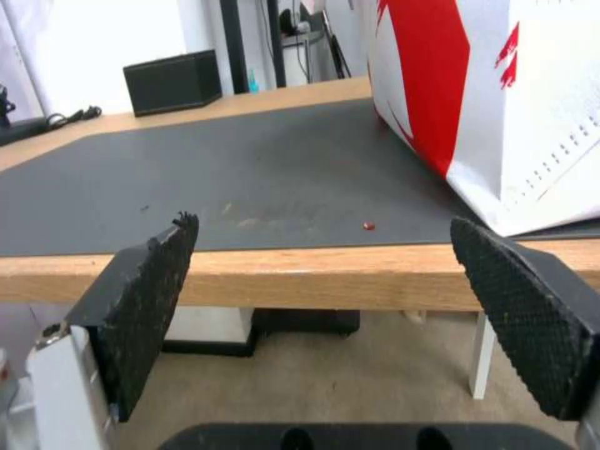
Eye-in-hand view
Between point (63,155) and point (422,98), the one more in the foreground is point (422,98).
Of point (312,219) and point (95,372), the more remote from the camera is point (312,219).
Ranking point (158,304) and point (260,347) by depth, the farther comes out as point (260,347).
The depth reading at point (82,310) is 7.5 cm.
